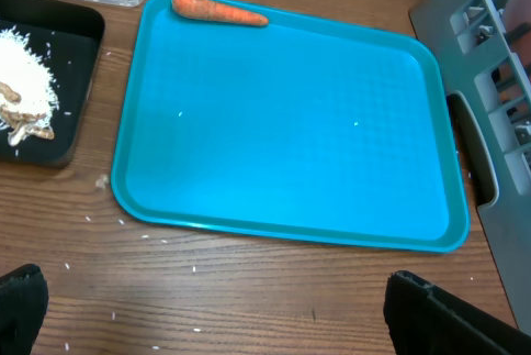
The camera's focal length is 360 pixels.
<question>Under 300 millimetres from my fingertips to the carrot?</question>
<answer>Nope</answer>
